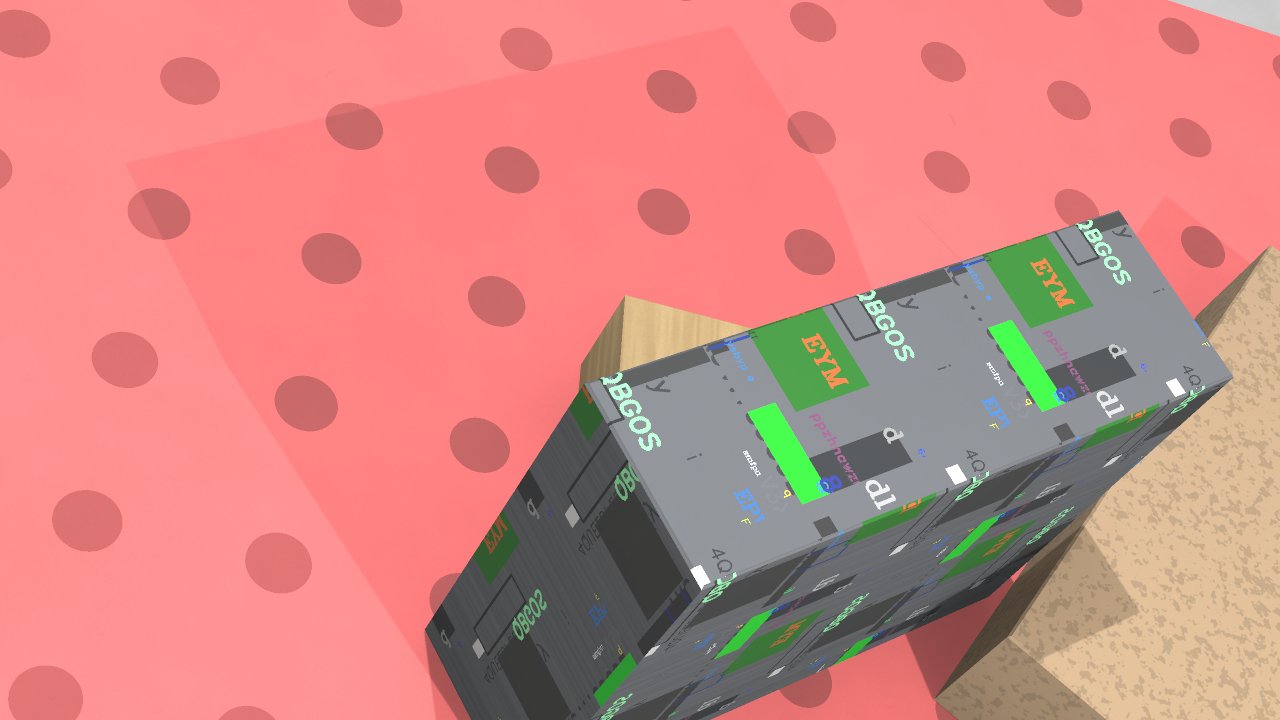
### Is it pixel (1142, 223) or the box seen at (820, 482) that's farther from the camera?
pixel (1142, 223)

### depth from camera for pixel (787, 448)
20.8in

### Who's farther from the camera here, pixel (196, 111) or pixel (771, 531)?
pixel (196, 111)

